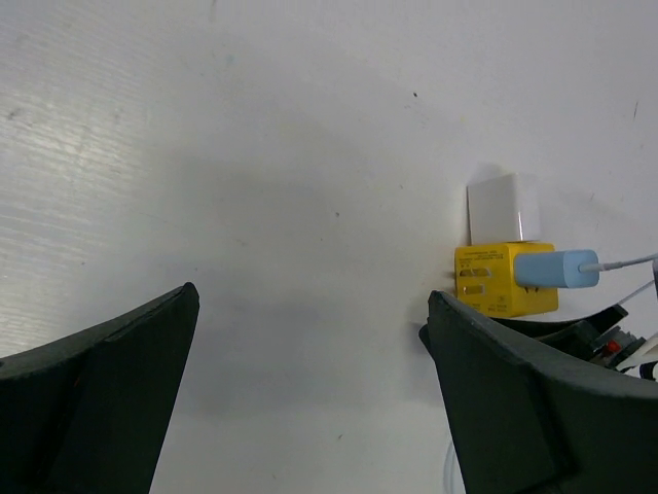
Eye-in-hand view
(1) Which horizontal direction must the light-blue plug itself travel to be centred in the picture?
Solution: left
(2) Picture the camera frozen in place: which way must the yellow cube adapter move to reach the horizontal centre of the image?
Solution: left
